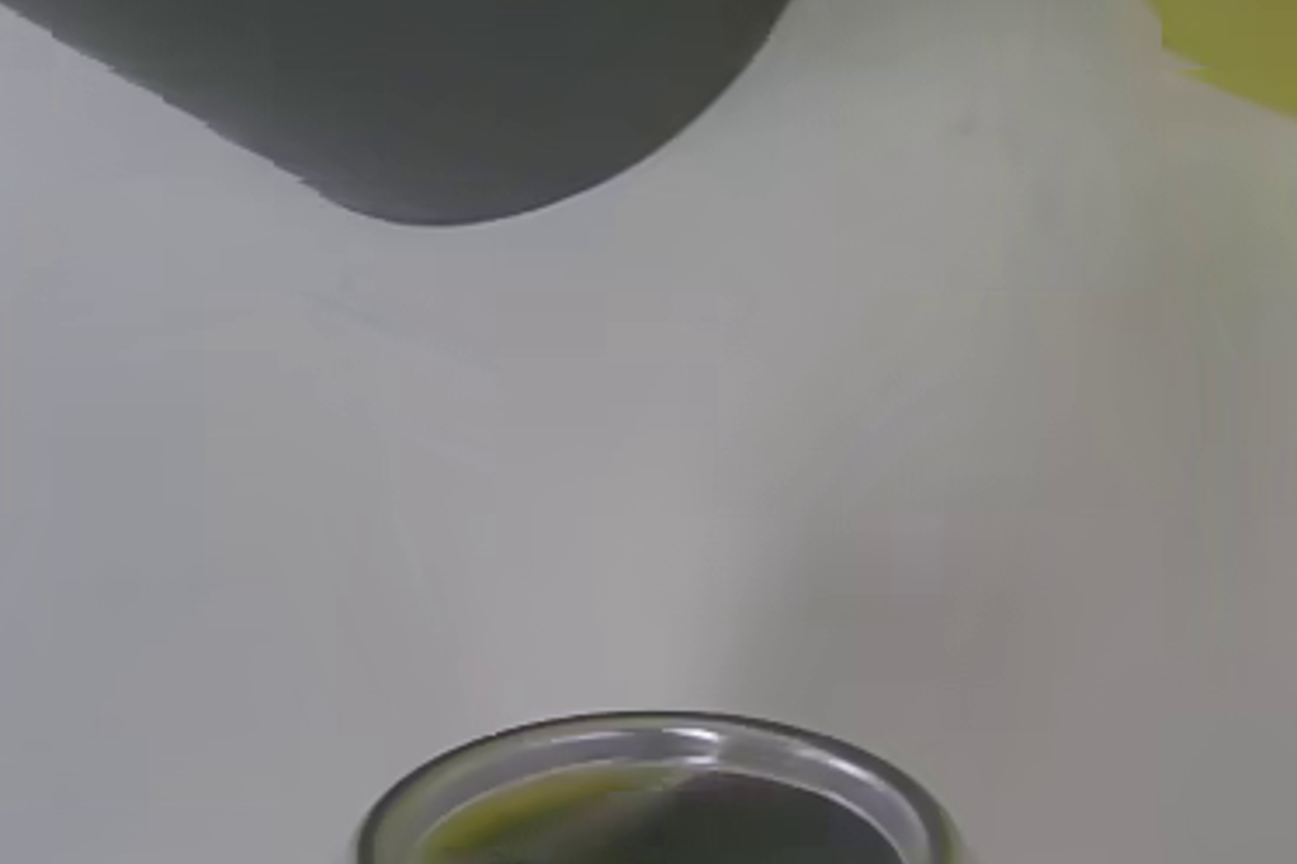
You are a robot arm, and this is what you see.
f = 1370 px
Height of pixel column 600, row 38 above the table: 3.6 centimeters
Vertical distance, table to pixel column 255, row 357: 0.0 centimeters
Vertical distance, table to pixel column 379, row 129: 4.4 centimeters
